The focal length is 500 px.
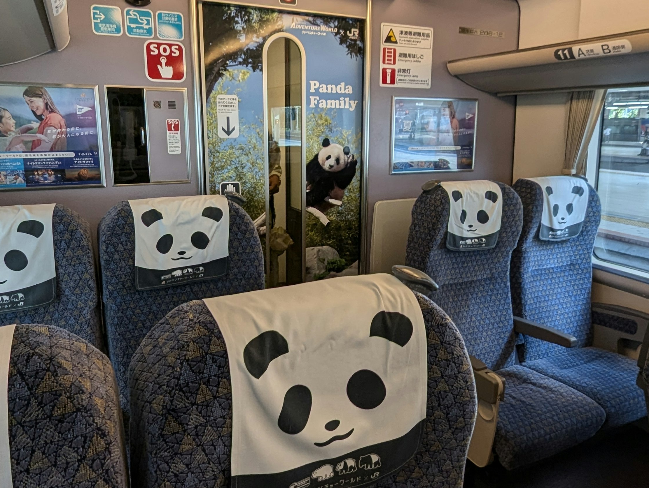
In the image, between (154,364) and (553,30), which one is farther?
(553,30)

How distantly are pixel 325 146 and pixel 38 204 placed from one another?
2002 mm

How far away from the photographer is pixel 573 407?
96.1 inches

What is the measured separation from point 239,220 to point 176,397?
168cm

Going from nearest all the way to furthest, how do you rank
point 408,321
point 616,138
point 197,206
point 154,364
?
point 154,364
point 408,321
point 197,206
point 616,138

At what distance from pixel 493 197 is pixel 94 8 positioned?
253cm

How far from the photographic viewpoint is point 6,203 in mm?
2823

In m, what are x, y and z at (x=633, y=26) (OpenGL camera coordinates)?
(1.99, 1.41, -3.14)

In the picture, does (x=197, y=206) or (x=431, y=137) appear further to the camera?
(x=431, y=137)

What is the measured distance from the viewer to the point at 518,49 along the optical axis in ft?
11.4

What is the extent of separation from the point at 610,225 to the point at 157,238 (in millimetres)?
3269

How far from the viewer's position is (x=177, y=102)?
3.10 meters

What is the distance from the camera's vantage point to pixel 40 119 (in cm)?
284

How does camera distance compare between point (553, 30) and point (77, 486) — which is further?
point (553, 30)

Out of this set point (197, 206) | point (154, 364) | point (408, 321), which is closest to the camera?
point (154, 364)

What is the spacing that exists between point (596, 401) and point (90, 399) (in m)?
2.59

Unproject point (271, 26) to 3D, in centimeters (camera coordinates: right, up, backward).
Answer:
(-35, 147, -325)

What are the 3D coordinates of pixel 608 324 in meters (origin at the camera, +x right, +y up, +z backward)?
(1.86, -0.52, -3.30)

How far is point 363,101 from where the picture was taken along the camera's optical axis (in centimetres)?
364

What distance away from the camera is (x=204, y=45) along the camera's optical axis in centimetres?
309

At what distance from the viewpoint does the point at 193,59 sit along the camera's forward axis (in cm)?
307

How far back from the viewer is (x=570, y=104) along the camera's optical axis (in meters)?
3.77

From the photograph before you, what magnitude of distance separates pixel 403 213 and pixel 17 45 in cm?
274
